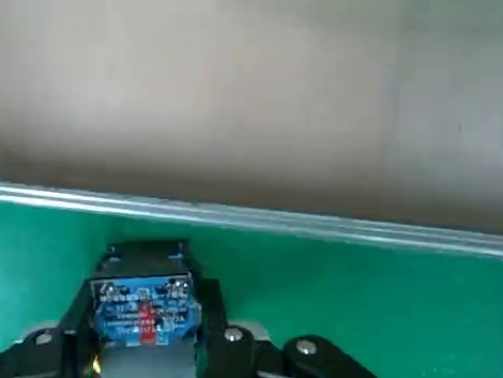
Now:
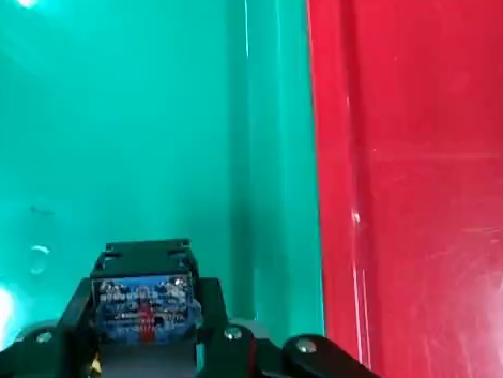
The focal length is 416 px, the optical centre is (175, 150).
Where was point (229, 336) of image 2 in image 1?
on the gripper
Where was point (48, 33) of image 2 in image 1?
out of view
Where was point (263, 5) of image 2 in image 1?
out of view
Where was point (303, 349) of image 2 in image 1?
on the gripper
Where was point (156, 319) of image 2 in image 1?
moved
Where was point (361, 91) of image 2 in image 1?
out of view
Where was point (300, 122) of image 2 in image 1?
out of view
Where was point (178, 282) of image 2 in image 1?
moved
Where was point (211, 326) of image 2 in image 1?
on the gripper
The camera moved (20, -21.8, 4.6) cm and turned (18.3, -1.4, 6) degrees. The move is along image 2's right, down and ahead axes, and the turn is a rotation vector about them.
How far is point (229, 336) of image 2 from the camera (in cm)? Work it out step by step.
Match in image 1: it moves with the camera, so can't triangulate
Depth by eye ≈ 10.6 cm
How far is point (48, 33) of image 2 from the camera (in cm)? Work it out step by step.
Match in image 1: out of view, so can't triangulate
Depth by eye ≈ 23.2 cm
